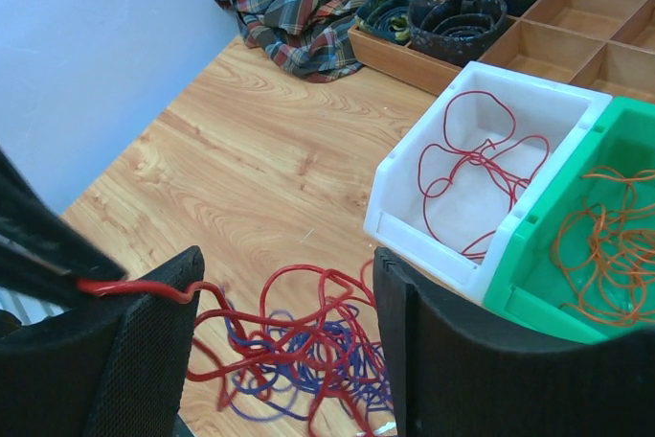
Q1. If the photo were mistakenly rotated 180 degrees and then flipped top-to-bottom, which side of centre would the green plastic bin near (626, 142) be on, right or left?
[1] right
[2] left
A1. 2

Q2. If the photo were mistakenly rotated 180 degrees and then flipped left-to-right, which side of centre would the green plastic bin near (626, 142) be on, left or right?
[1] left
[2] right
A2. 2

